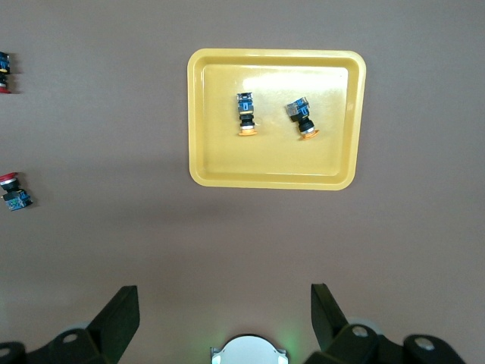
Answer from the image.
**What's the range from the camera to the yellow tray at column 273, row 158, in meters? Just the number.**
0.608

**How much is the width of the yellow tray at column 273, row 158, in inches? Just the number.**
13.0

